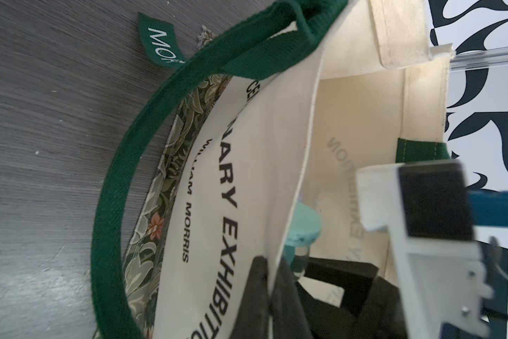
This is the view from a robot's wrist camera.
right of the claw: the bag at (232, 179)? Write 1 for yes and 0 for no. 0
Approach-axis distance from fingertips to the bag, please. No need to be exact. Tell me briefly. It's 27 millimeters.
